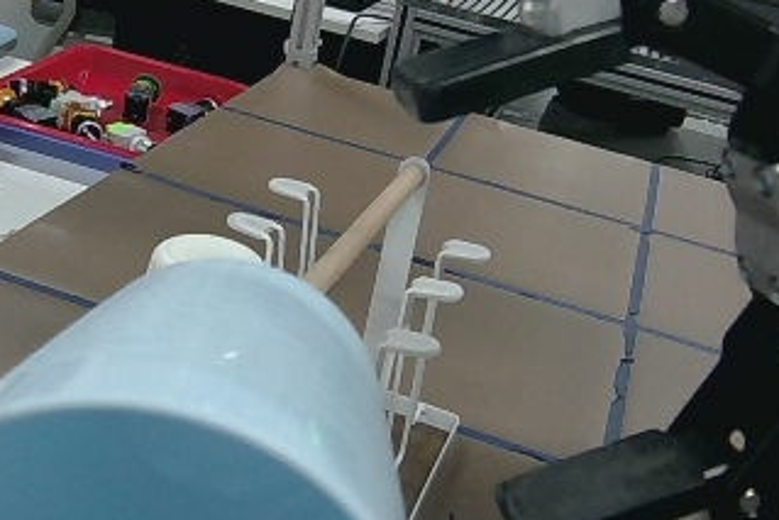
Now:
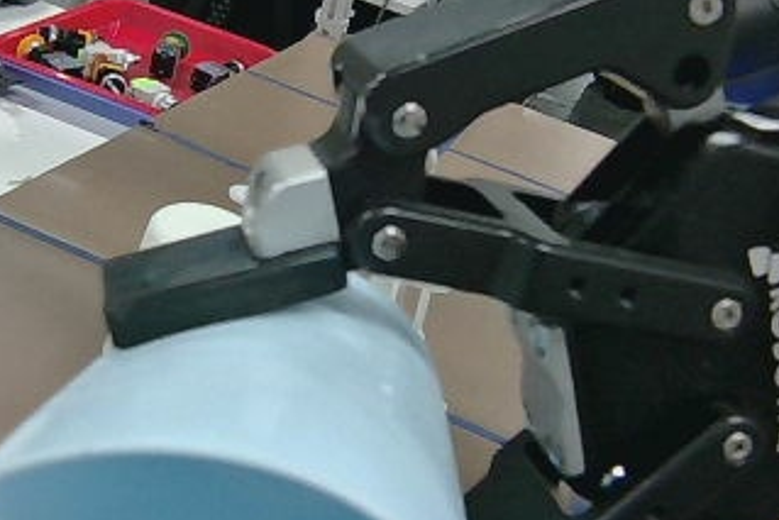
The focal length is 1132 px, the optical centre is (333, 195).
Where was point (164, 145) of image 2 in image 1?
[148, 186]
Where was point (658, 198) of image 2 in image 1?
moved
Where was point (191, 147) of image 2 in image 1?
[176, 186]
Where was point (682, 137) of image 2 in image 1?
moved
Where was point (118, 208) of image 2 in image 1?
[110, 252]
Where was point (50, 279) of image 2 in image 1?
[47, 328]
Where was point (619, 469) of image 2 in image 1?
moved
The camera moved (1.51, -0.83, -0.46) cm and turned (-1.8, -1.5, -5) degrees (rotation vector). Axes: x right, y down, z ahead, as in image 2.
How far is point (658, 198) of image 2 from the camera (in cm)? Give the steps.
Same point in image 1: it moved, so can't triangulate
Depth ≈ 19.2 cm
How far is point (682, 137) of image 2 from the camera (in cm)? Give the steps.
Same point in image 1: it moved, so can't triangulate
Depth ≈ 19.1 cm
